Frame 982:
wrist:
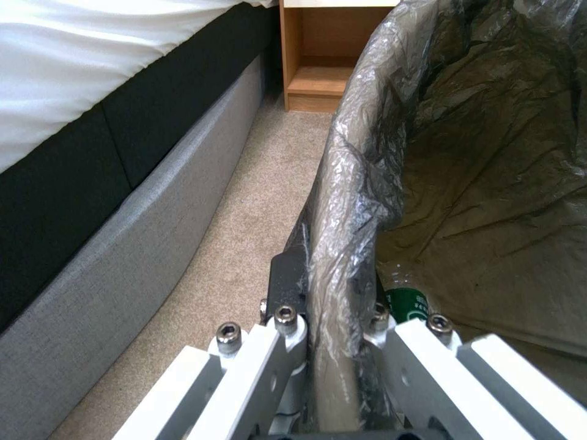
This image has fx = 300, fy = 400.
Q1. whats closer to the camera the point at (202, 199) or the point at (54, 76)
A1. the point at (54, 76)

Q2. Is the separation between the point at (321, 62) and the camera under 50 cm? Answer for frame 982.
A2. no

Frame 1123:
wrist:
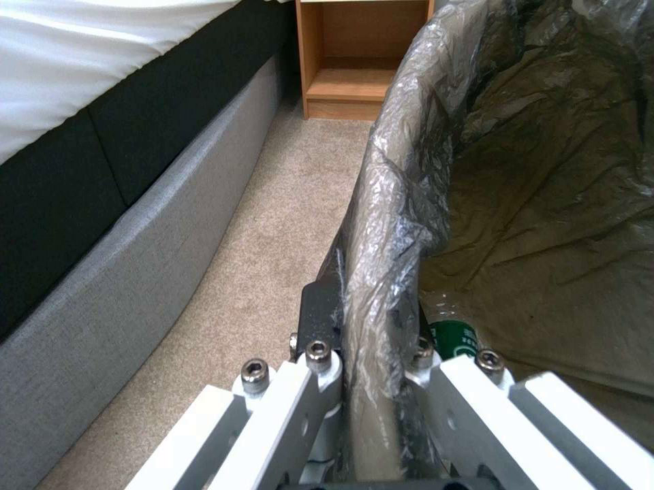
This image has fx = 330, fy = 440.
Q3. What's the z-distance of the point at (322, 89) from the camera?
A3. approximately 105.6 cm

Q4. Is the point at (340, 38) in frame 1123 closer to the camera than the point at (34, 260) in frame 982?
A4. no

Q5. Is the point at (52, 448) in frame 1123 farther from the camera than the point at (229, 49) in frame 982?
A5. no

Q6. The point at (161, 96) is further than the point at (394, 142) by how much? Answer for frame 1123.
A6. approximately 40.2 cm

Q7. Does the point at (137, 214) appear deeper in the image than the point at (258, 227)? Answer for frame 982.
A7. no

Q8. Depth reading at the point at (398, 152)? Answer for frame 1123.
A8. approximately 12.4 cm

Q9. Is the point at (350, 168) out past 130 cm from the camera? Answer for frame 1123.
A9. no

